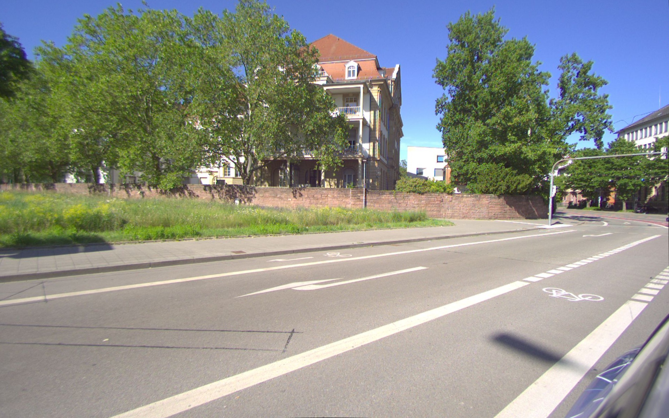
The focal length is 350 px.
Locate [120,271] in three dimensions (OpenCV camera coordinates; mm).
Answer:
(-4516, 1375, 7434)

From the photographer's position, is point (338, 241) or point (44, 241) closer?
point (44, 241)

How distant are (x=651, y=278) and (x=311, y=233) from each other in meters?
10.4

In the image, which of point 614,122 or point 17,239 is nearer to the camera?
point 17,239

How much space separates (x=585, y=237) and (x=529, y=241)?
446cm

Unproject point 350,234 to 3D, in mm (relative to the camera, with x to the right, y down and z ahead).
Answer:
(856, 1204, 14580)

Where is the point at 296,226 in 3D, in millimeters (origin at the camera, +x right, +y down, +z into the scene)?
(-1406, 873, 14510)

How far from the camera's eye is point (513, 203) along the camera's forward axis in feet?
108

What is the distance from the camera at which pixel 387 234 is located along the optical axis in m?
15.1

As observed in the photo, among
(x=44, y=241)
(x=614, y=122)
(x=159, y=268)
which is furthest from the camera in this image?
(x=614, y=122)

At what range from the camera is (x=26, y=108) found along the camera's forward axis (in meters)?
32.8

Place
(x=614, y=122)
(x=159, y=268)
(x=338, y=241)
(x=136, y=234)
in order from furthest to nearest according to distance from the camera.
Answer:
(x=614, y=122) > (x=338, y=241) > (x=136, y=234) > (x=159, y=268)

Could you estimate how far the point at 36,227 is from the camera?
10314 mm

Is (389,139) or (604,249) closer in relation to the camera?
(604,249)

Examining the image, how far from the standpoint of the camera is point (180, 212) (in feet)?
44.8

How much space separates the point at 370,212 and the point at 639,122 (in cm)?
9167

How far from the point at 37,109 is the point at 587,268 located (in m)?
44.4

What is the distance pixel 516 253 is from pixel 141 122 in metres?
38.9

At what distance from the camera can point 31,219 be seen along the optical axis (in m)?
10.4

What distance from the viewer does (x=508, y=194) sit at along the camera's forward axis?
3259 cm

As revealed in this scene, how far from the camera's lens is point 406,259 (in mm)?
9598

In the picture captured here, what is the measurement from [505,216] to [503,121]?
848 cm

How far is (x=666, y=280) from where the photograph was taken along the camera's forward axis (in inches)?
281
